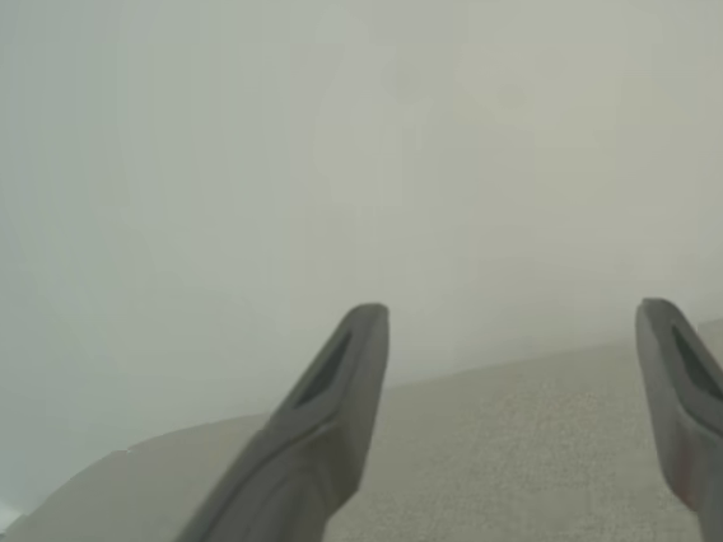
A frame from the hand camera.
how far away is the surface at (344, 410) from the camera in this shot

Relative to the camera, the surface at (344, 410) sits at a depth of 0.093 m.

The surface at (691, 295) is further than the surface at (257, 473) by how much?

The difference in camera distance, the surface at (691, 295) minus the surface at (257, 473), is 0.431 m.

What distance separates the surface at (530, 83) from the camera?

The z-distance from the camera to the surface at (530, 83) is 0.519 m.

The surface at (645, 536) is how far from the camera?

The surface at (645, 536) is at a depth of 0.244 m.

Estimate the distance that separates the surface at (344, 410) and the surface at (691, 295).

In the real scene, the surface at (344, 410) and the surface at (691, 295) are separated by 0.517 m, point to point.

